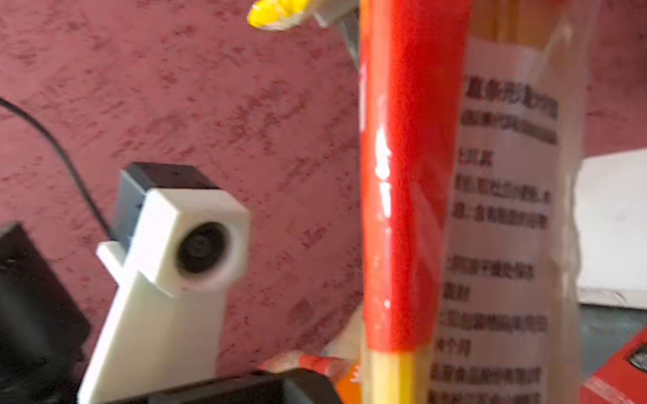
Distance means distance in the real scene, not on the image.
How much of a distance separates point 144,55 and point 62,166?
16.2cm

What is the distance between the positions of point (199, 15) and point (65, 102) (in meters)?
0.20

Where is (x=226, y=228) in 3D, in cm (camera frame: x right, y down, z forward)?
(-3.4, 0.9, 21.5)

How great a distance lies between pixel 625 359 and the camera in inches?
15.99

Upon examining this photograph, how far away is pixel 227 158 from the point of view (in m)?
0.79

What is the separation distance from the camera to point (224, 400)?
0.22 metres

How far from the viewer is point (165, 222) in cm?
19.7

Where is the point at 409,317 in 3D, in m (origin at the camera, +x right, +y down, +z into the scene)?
(0.012, 0.014, 0.074)

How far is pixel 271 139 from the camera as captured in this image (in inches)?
31.85

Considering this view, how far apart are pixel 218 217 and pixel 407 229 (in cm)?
14.1

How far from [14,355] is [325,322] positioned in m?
0.62

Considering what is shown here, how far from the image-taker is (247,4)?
2.593ft

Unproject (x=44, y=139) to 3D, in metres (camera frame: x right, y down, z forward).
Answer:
(-0.325, -0.069, 0.713)

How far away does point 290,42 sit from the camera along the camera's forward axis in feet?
2.67

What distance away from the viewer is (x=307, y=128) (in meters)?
0.83

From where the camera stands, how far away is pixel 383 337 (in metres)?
0.07

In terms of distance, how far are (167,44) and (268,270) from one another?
31.2 centimetres

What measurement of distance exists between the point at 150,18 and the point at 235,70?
119 mm
